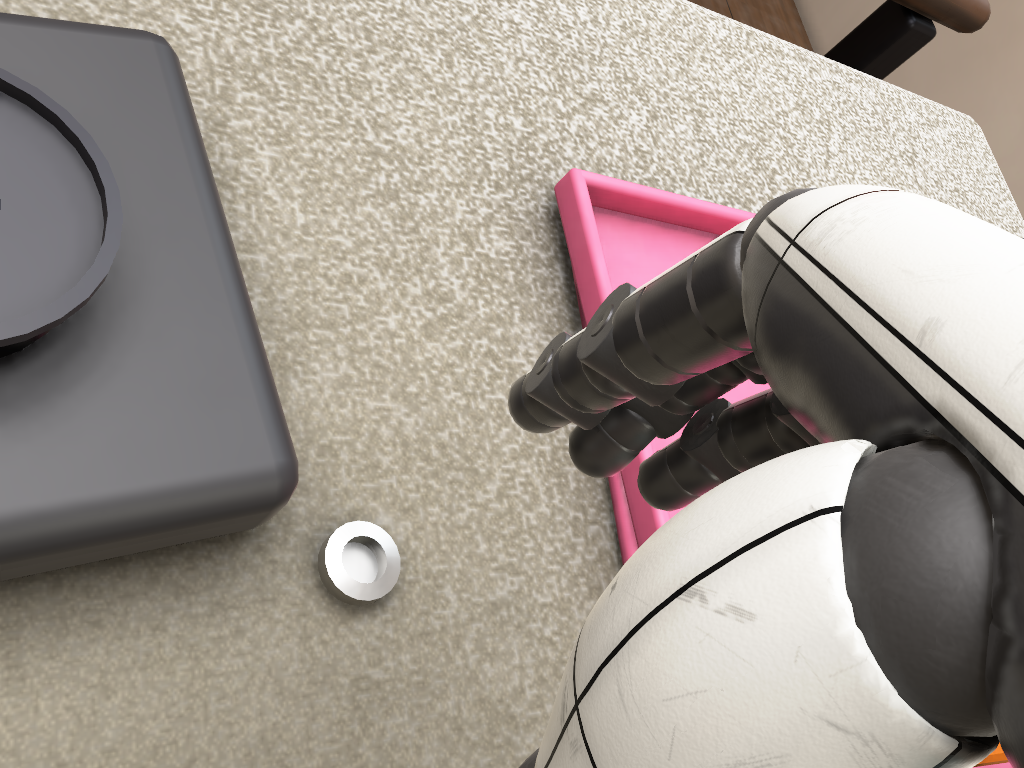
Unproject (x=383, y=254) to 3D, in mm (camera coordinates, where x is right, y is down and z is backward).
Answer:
(-65, -66, -481)

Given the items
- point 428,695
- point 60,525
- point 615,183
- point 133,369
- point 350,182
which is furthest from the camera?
point 615,183

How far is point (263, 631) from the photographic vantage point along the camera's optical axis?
0.367 meters

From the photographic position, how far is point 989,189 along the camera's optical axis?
937mm

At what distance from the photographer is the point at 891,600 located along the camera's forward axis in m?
0.094

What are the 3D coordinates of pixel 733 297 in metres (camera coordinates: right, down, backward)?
(0.042, -0.016, -0.178)

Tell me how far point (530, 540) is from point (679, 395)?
0.207m

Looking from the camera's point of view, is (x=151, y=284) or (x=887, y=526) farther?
(x=151, y=284)

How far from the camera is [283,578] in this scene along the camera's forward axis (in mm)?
380

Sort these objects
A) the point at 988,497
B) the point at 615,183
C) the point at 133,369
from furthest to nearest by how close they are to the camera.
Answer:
the point at 615,183 > the point at 133,369 > the point at 988,497

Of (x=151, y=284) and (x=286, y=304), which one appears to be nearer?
(x=151, y=284)

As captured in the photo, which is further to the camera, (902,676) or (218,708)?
(218,708)

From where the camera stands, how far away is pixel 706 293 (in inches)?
7.26

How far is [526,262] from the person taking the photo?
535 millimetres

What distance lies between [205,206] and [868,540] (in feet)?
1.092

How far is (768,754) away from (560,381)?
155 millimetres

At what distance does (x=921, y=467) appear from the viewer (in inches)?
3.94

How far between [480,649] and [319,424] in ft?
0.399

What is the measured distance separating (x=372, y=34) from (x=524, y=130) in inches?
4.18

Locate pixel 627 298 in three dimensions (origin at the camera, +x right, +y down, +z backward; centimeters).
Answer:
(2.7, -2.0, -21.9)

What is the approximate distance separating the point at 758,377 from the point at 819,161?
58.3cm

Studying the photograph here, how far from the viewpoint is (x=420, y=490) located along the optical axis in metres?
0.433

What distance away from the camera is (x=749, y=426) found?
257 mm
